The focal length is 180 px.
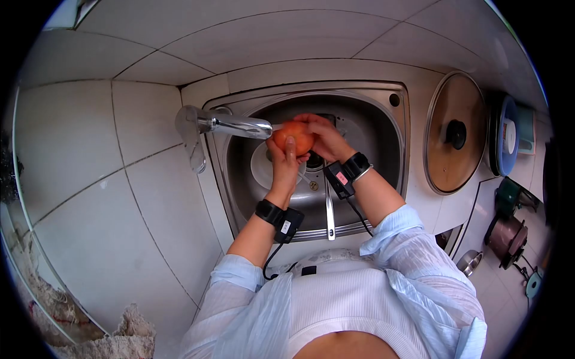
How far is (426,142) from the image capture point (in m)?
0.292

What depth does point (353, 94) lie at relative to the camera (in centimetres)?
34.3

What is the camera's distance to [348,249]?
0.414m

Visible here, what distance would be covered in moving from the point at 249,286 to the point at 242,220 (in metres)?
0.204

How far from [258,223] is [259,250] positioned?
2.08 inches

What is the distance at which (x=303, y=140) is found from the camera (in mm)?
365

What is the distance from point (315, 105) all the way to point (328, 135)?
0.230 meters

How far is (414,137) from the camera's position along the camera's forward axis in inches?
14.09

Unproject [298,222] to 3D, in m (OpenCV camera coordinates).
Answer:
(0.038, 0.070, 0.331)

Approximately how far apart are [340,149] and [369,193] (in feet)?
0.325

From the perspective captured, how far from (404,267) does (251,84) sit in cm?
44.0

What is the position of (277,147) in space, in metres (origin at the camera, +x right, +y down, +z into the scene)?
(0.000, -0.078, 0.379)

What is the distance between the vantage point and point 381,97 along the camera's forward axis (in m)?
0.336

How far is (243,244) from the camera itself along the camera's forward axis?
1.119 ft

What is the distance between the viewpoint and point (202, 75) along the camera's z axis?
0.330 meters

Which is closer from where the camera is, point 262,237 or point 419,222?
point 419,222

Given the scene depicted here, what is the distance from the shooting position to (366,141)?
48.9 cm

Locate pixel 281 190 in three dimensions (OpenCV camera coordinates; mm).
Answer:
(7, 13, 355)

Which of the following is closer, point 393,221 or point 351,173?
point 393,221

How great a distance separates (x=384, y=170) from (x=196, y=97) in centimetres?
55.4
